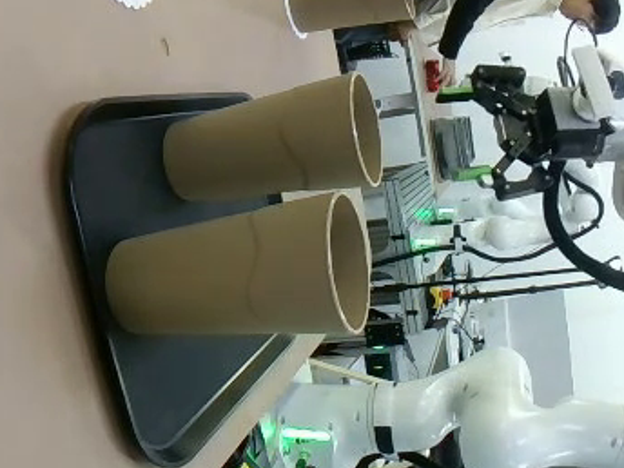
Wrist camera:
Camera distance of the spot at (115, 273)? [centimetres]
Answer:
About 41.2 centimetres.
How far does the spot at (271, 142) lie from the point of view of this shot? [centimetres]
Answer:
Around 47.2 centimetres.
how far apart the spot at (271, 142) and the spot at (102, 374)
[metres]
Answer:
It's about 0.201 metres.
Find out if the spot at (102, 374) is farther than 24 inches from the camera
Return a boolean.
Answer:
false
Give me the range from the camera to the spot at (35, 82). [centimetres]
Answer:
Its depth is about 36.7 centimetres.
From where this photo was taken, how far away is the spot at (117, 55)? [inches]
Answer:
18.0 inches.
